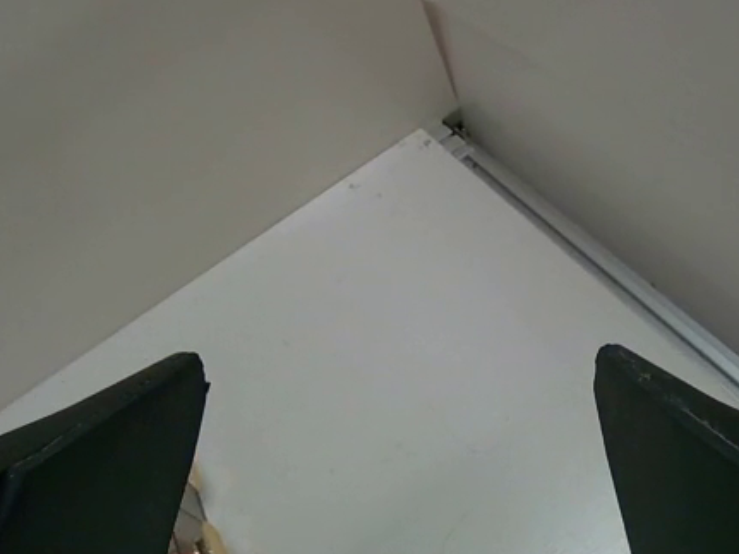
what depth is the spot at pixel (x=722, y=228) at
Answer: about 47.1 cm
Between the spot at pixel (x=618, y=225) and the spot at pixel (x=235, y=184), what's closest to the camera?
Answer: the spot at pixel (x=618, y=225)
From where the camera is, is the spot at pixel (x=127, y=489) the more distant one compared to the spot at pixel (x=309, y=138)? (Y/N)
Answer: N
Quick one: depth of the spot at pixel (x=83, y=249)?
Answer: about 71.5 cm
